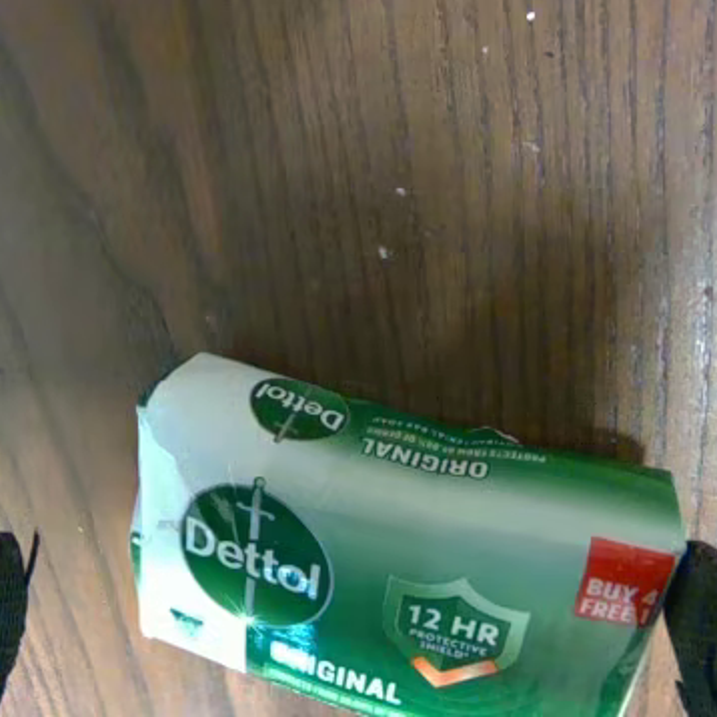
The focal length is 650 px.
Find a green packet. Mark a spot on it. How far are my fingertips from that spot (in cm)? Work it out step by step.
Where the fingertips would meet: pixel (343, 592), depth ≈ 9.5 cm
Green packet: pixel (411, 565), depth ≈ 9.3 cm
Ahead = object depth − fingertip depth = 9.3 − 9.5 = -0.2 cm
Right of the fingertips ≈ 1.0 cm
Down from the fingertips ≈ -0.5 cm
Distance = √(ahead² + right² + down²) = √((-0.2)² + 1.0² + (-0.5)²) = 1.1 cm
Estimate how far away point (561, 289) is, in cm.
10.6
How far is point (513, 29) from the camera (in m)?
0.095
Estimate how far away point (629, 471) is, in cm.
9.8
